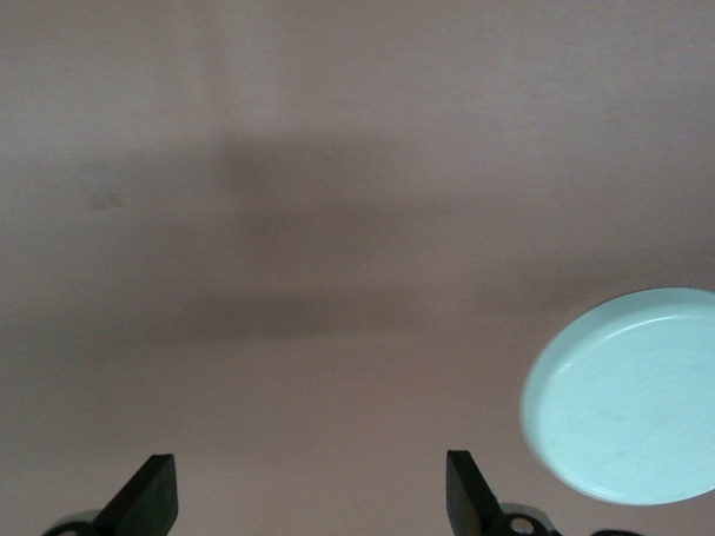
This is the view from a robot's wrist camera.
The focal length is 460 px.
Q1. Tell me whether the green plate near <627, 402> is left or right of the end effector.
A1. right

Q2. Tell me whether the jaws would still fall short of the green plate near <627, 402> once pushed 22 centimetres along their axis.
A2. no

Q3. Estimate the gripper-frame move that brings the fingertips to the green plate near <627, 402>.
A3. right by 21.3 centimetres, down by 3.3 centimetres and forward by 15.6 centimetres

